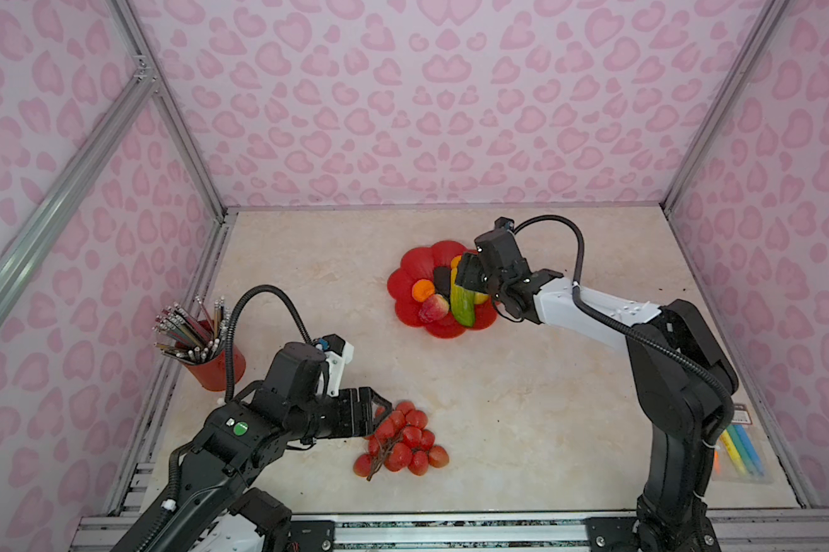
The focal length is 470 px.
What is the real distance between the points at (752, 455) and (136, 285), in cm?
118.7
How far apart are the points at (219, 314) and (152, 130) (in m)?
0.435
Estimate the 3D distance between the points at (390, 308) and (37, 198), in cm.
62.7
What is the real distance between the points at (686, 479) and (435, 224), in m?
0.768
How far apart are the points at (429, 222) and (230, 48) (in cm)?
58.6
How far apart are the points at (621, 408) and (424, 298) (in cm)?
43.9
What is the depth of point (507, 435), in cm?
86.3
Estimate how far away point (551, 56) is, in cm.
97.0
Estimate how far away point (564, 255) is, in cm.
113.8
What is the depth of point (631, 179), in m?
1.217
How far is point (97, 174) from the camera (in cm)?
77.3
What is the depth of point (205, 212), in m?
1.228
